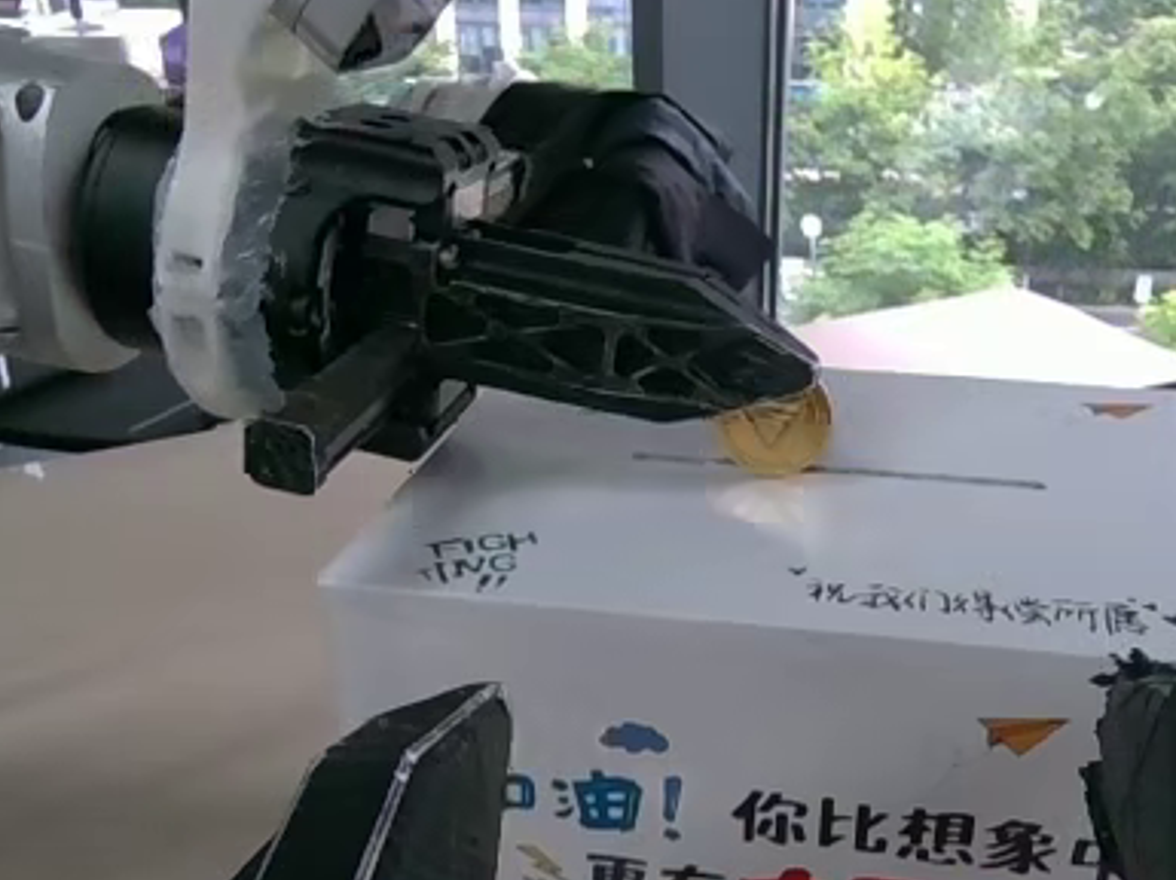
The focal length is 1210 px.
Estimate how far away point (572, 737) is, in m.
0.212
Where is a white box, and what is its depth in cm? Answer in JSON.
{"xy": [859, 808], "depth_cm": 20.6}
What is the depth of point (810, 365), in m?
0.219
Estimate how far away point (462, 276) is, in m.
0.217
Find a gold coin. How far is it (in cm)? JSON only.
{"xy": [777, 432], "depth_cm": 23.1}
